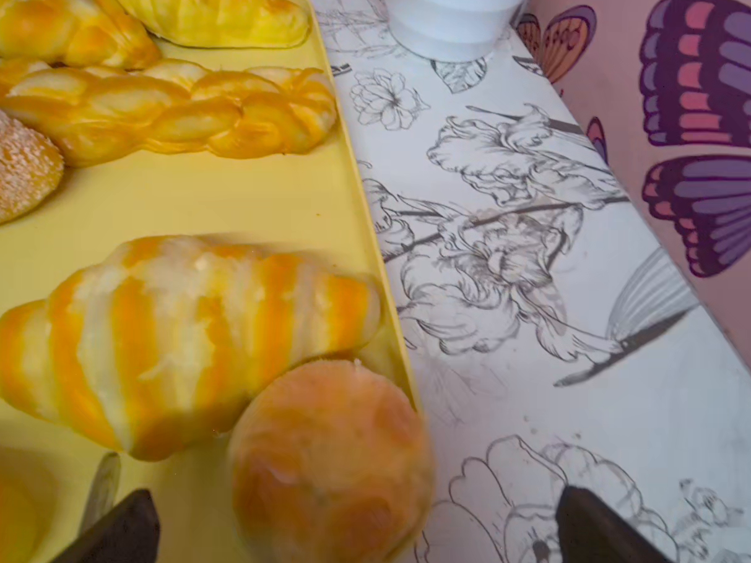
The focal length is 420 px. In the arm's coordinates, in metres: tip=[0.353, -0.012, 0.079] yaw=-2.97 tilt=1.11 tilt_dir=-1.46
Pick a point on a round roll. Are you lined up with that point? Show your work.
Round roll: pixel (330, 473)
Going straight down, the gripper lands at: (349, 535)
Gap right in the image ≈ -0.007 m
Gap up in the image ≈ 0.014 m
Image right, in the arm's axes = (cos(yaw), sin(yaw)) = (cos(-2.97), sin(-2.97)) = (-0.985, -0.171)
Image up, in the arm's axes = (-sin(yaw), cos(yaw)) = (0.171, -0.985)
Move = gap right × image right + gap up × image up = -0.007 × (-0.985, -0.171) + 0.014 × (0.171, -0.985) = (0.009, -0.013) m
Goal = tip + move = (0.353, -0.012) + (0.009, -0.013) = (0.362, -0.025) m
Length of the move = √(0.009² + (-0.013)²) = 0.016 m
Lined up (within 0.02 m)? 0.016 < 0.02, so yes
